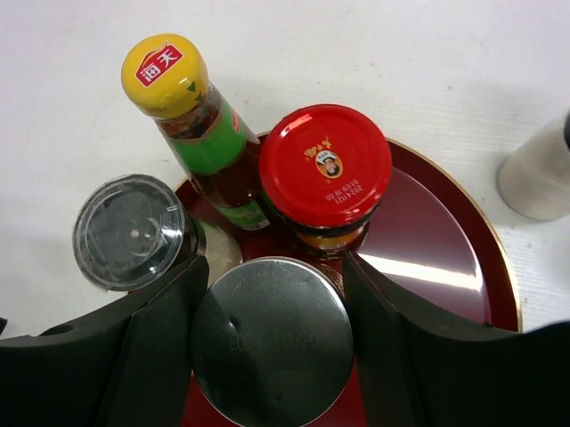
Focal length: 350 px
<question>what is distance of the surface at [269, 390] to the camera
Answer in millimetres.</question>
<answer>106mm</answer>
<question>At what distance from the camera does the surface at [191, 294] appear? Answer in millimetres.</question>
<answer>116mm</answer>
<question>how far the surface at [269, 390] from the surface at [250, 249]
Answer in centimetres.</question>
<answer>20cm</answer>
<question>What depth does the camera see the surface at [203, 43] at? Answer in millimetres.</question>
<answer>374mm</answer>
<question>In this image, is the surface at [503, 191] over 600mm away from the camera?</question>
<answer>nope</answer>
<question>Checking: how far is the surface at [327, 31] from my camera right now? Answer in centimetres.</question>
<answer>36cm</answer>
